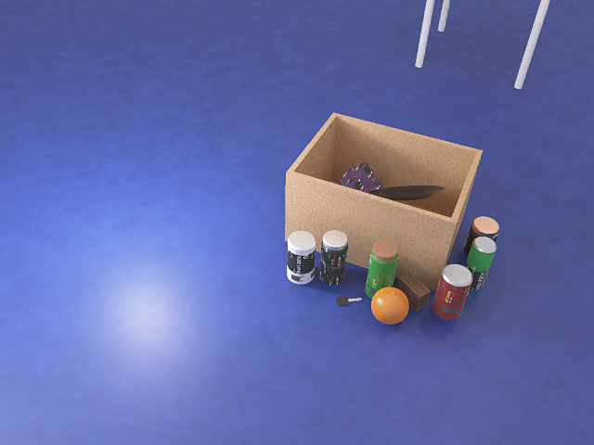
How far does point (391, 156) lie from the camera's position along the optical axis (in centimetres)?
149.7

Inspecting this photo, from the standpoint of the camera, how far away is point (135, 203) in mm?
1546

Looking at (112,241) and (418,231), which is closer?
(418,231)

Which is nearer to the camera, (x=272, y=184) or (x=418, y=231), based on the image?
(x=418, y=231)

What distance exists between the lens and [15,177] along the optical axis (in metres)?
1.619

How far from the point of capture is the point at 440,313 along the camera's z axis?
1263 millimetres

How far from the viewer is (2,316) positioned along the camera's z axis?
1248 millimetres

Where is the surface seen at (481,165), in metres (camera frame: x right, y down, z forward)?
(0.566, -0.175, 1.715)

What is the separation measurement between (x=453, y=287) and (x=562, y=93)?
4.091ft

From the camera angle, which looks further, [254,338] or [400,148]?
[400,148]

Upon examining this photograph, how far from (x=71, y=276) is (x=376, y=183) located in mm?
800

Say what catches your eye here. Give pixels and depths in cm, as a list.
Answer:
- block (414, 291): 126.3 cm

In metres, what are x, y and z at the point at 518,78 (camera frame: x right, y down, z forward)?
(0.816, -0.532, 2.058)

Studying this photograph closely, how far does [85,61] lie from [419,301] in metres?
1.627

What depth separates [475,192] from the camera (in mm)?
1616

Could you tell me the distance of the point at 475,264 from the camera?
1281mm

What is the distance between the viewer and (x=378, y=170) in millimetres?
1543

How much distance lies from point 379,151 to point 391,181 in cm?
9.7
